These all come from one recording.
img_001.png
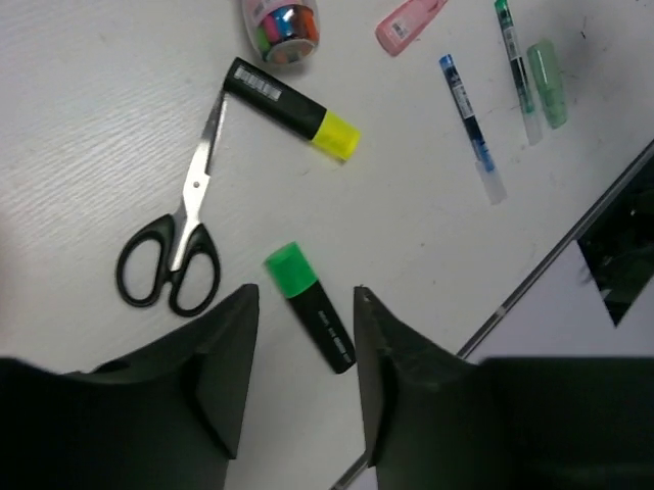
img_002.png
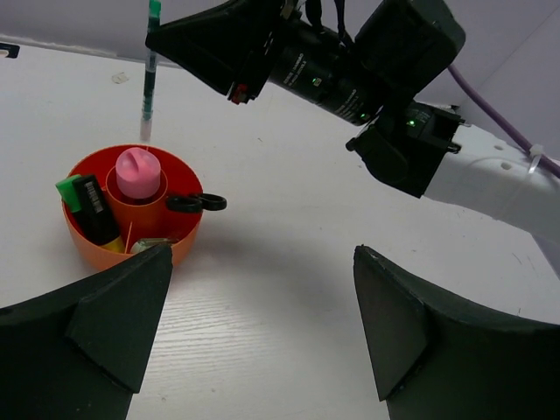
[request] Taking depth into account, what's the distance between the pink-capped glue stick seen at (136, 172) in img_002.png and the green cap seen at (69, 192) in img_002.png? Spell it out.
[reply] Eight centimetres.
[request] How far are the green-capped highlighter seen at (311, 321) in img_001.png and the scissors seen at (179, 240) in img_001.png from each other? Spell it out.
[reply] Eleven centimetres.
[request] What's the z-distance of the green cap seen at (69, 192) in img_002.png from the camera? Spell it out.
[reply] Thirty-four centimetres.
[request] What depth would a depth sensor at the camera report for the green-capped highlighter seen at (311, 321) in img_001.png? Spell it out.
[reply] Twenty-nine centimetres.
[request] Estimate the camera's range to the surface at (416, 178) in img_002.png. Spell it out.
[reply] Thirty-one centimetres.
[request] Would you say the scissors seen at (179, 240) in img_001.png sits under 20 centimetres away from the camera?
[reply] No.
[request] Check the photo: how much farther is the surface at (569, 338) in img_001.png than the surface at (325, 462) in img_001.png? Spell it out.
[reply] Eleven centimetres.
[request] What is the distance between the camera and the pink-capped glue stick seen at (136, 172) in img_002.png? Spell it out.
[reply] Thirty-three centimetres.
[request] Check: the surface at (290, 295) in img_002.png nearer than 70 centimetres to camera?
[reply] Yes.
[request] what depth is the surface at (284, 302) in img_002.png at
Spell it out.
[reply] Forty-seven centimetres.
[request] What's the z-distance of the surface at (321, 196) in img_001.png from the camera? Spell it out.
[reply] Thirty-one centimetres.
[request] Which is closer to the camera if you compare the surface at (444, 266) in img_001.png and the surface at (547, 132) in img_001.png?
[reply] The surface at (444, 266) in img_001.png.
